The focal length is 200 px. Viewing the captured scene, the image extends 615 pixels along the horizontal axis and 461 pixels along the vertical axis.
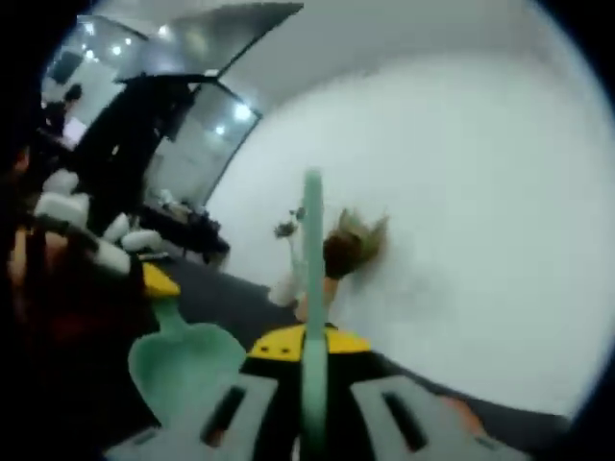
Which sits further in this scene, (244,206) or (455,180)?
(244,206)

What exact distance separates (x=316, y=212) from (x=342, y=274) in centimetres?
46.7

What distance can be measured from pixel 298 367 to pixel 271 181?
51.09 inches

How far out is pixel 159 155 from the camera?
1.657 metres

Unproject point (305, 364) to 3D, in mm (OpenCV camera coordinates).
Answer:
(-4, 54, 69)

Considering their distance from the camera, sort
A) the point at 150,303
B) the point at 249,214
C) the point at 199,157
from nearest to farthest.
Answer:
the point at 150,303 → the point at 249,214 → the point at 199,157

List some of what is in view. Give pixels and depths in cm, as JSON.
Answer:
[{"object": "teal dustpan", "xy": [186, 371], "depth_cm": 12.4}, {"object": "broom", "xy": [313, 251], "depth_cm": 8.5}, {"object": "dark floor", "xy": [241, 297], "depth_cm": 46.7}]

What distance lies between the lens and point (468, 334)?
0.343m

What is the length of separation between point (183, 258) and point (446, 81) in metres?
1.365

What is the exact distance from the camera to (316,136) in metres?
1.159

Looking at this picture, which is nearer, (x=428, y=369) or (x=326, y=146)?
(x=428, y=369)

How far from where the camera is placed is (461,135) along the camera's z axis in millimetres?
538

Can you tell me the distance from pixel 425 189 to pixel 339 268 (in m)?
0.380

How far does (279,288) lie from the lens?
1.871 feet

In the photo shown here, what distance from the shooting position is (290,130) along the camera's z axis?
57.80 inches

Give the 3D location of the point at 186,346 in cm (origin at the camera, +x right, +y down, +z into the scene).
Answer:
(-12.2, 10.9, 13.9)

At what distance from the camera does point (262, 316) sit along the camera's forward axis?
41.3 centimetres

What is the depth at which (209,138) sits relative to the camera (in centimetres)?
198.9
